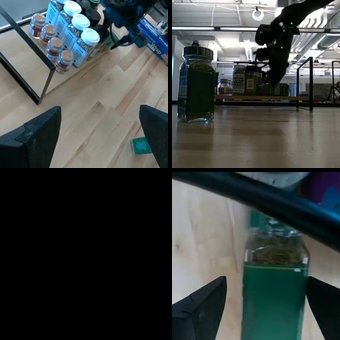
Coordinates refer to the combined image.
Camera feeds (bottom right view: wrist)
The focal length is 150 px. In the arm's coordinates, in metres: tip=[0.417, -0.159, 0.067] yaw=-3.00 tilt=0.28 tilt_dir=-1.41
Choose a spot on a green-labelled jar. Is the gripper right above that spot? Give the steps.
Green-labelled jar: at (275, 289)
Spot straight below the gripper: (266, 281)
Error right in the image ~ 0.006 m
Error up in the image ~ -0.003 m
Image right, in the arm's axes = (cos(yaw), sin(yaw)) = (cos(-3.00), sin(-3.00)) = (-0.990, -0.141)
Image up, in the arm's axes = (-sin(yaw), cos(yaw)) = (0.141, -0.990)
Move = error right * image right + error up * image up = 0.006 * (-0.990, -0.141) + (-0.003) * (0.141, -0.990) = (-0.006, 0.002) m
Target = tip + move = (0.417, -0.159) + (-0.006, 0.002) = (0.411, -0.157) m
Length of the move = sqrt((-0.006)**2 + 0.002**2) = 0.006 m
Lined up (within 0.02 m)? 0.006 < 0.02, so yes
